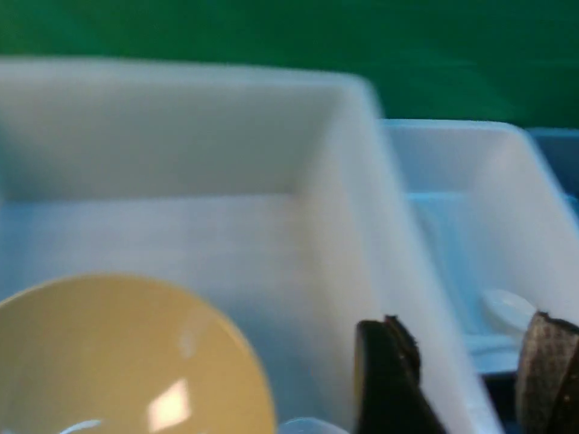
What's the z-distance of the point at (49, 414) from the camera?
It's roughly 39.3 cm from the lens.
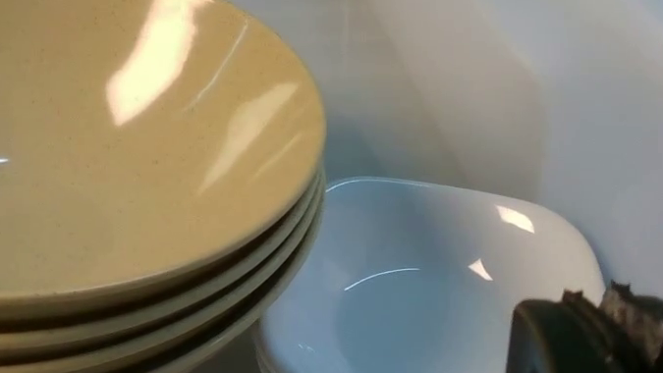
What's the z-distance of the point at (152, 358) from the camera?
It's roughly 26.5 cm from the lens.
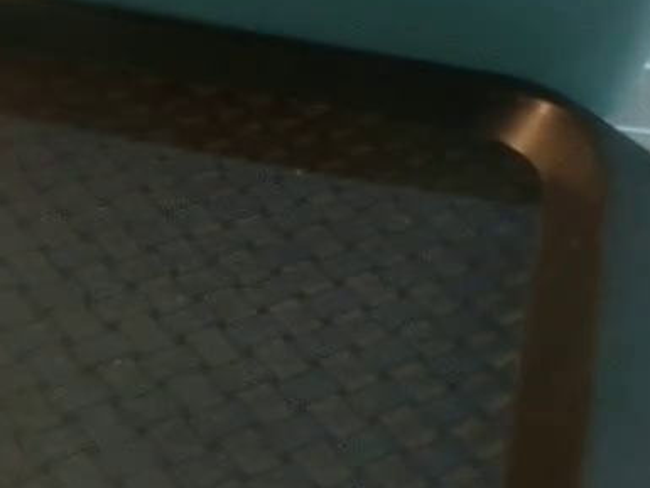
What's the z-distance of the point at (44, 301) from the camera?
It's roughly 35.3 cm from the lens.
